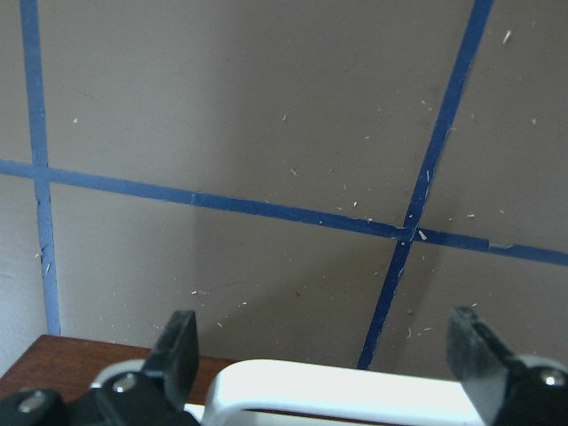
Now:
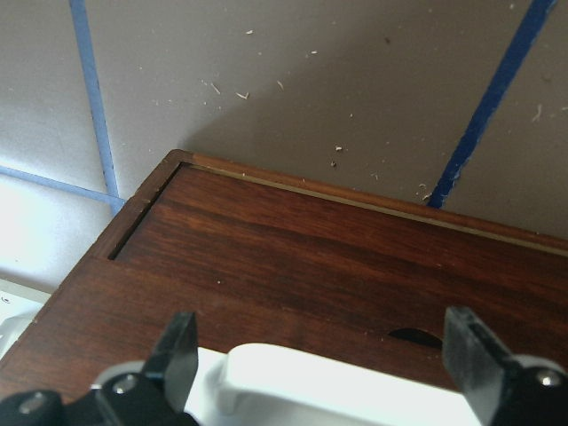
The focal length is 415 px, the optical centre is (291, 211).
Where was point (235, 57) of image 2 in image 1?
[183, 308]
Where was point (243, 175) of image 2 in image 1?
hidden
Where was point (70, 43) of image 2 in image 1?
[38, 302]
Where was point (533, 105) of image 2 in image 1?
[405, 328]
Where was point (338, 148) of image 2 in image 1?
hidden
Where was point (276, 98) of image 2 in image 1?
[216, 334]
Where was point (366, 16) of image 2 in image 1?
[280, 280]
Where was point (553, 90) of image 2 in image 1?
[415, 319]
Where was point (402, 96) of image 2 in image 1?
[313, 327]
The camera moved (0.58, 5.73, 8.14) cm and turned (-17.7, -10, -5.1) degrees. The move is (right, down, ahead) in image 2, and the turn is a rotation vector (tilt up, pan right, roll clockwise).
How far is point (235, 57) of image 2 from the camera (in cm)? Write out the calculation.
Match in image 1: (183, 308)
Lens distortion: small
Without the rotation = (183, 308) rotated by (17.7, 10, 5.1) degrees = (257, 171)
Disparity in y = 171 - 57 = 114 px
Pixels from centre = 171 - 211 = -40 px
Depth = (focal length * move down - pixels from centre * move ahead) / disparity = (415 * 5.73 - (-40) * 8.14) / 114 = (2377.95 - (-325.6)) / 114 = 2703.55 / 114 = 23.7 cm
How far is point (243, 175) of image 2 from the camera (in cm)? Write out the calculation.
Match in image 1: hidden, so can't triangulate
Depth by eye ≈ 27.6 cm
